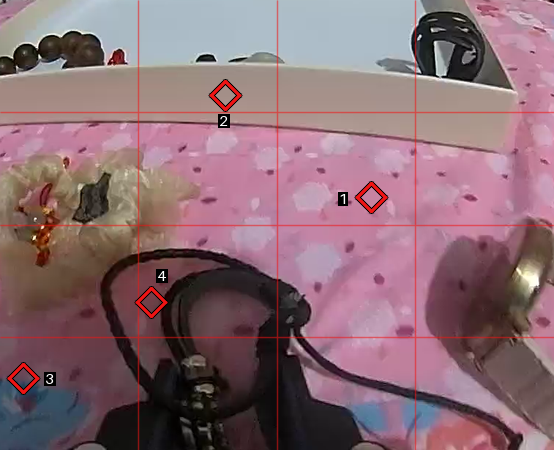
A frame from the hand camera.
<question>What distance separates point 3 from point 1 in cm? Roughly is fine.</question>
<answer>14</answer>
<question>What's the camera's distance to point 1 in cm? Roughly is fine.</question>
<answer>17</answer>
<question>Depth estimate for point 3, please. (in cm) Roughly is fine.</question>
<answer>12</answer>
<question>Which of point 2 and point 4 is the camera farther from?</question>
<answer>point 2</answer>
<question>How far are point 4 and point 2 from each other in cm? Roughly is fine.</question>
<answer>10</answer>
